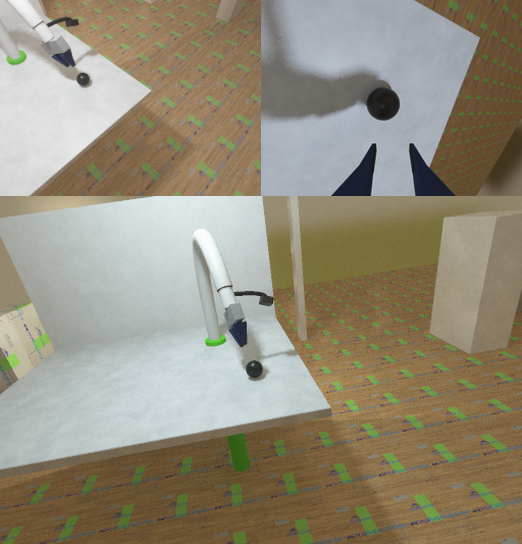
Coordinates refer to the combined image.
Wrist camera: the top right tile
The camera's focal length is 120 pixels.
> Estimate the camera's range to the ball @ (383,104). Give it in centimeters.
~18.4 centimeters
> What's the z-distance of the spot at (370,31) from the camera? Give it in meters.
~0.190 meters
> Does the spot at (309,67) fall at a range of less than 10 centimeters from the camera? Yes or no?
no
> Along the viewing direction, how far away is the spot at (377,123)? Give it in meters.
~0.257 meters
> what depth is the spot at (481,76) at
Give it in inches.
~66.1 inches
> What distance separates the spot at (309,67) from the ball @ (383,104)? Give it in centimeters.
~11.3 centimeters
